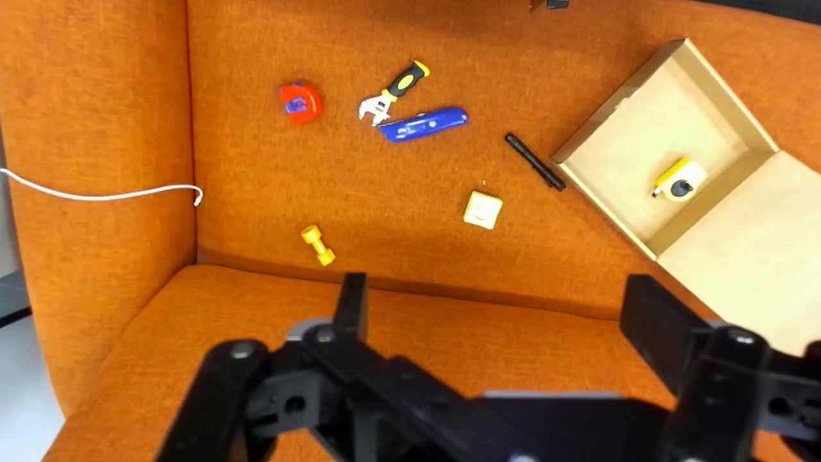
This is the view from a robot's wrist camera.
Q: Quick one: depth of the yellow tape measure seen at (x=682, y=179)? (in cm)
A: 75.5 centimetres
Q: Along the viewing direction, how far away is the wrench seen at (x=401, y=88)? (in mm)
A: 737 millimetres
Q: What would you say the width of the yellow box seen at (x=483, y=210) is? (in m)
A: 0.057 metres
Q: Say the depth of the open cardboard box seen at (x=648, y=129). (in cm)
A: 76.3 centimetres
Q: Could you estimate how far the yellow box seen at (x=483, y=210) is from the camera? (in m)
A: 0.795 metres
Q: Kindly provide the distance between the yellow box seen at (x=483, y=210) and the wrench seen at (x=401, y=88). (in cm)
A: 23.9 centimetres
